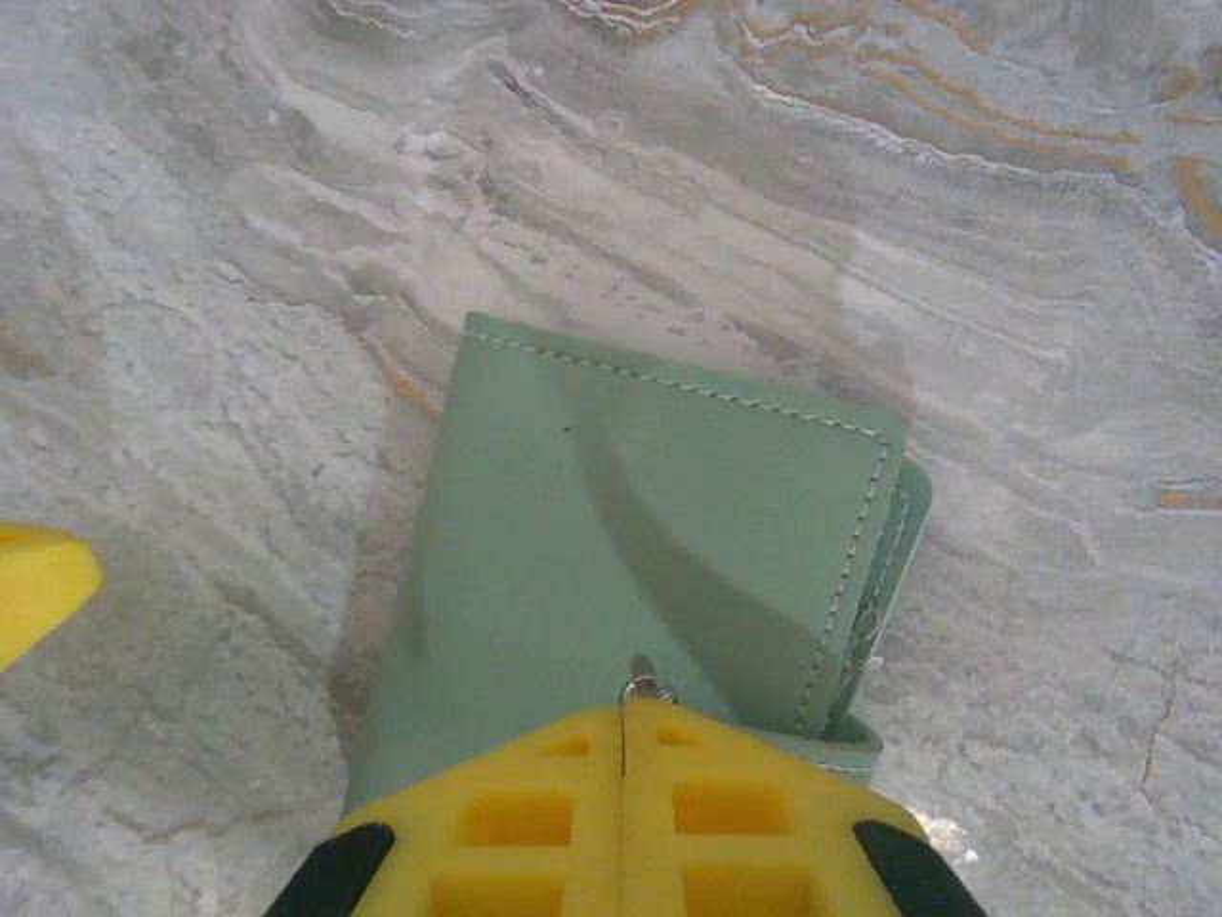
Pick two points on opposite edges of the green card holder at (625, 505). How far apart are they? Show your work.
Physical size ≈ 7.5 cm
Edges: (411, 561), (872, 667)
Size in pixels = √((872 − 411)² + (667 − 561)²) = 473 px
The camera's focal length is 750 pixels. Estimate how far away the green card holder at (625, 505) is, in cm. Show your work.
Depth = focal length × physical size ÷ size in pixels = 750 × 7.5 ÷ 473 = 11.9 cm
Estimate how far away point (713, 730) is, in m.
0.082
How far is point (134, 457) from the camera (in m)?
0.154
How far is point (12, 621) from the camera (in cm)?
13.5
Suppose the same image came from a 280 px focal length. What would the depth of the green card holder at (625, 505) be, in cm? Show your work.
Depth = focal length × physical size ÷ size in pixels = 280 × 7.5 ÷ 473 = 4.4 cm
